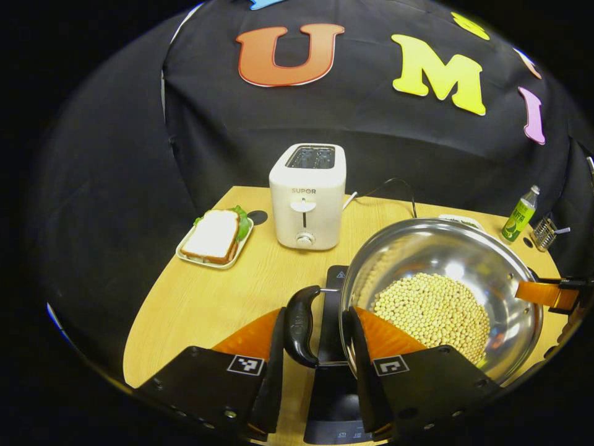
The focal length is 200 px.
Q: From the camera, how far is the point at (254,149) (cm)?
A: about 53.8 centimeters
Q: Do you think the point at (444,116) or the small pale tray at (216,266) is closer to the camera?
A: the small pale tray at (216,266)
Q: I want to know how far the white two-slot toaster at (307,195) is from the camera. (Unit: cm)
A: about 28.0 centimeters
